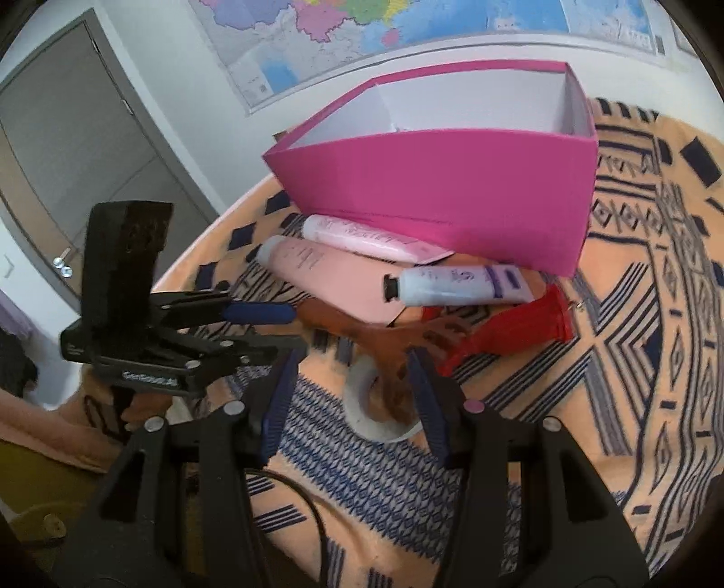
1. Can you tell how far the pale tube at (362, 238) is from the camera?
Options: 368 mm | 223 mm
223 mm
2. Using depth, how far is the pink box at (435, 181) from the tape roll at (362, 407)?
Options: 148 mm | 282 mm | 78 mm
148 mm
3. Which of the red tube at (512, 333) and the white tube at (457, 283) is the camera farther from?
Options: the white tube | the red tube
the white tube
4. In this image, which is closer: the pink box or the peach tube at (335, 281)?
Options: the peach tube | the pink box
the pink box
